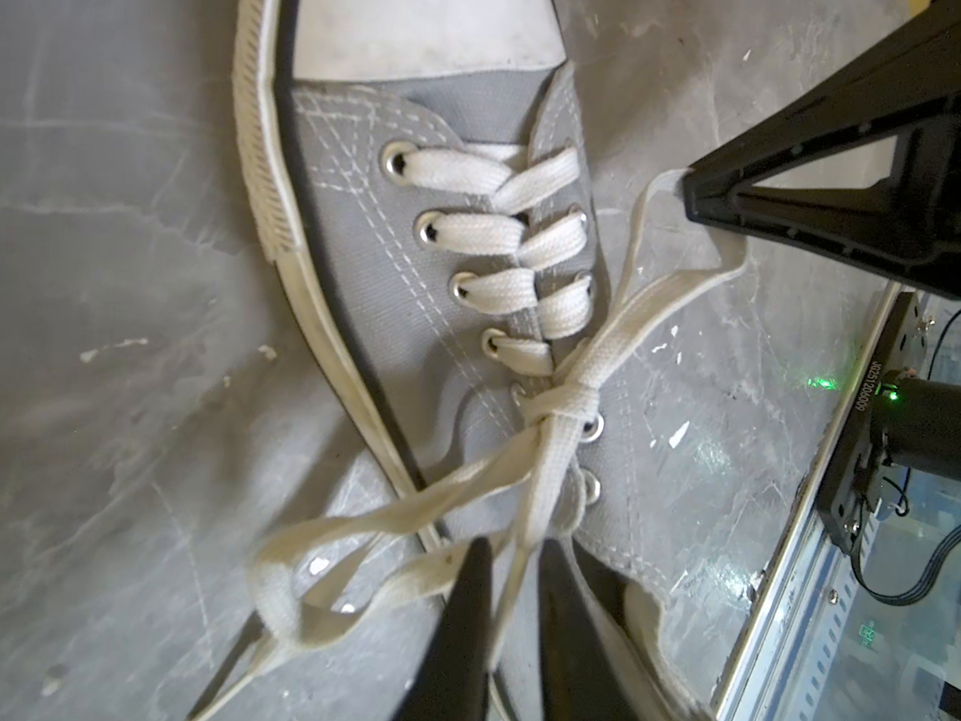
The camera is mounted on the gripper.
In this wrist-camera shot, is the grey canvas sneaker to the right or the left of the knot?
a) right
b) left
b)

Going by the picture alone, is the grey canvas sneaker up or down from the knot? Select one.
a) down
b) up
b)

